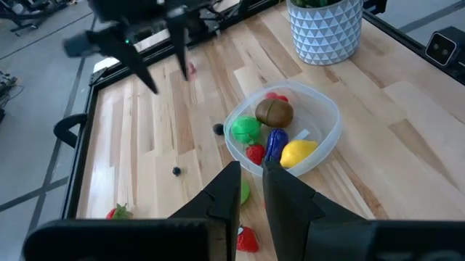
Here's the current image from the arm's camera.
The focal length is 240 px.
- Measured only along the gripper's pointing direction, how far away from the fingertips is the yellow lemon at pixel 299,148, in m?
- 0.208 meters
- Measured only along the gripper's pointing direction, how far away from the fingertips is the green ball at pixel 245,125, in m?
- 0.270 meters
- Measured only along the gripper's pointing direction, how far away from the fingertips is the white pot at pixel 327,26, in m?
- 0.349 meters
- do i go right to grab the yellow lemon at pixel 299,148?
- yes
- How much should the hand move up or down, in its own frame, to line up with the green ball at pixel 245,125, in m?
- down by 0.065 meters
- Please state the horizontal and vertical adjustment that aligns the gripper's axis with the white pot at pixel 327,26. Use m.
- right by 0.150 meters, up by 0.091 meters
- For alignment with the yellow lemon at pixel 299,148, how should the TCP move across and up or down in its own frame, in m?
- right by 0.081 meters, down by 0.078 meters
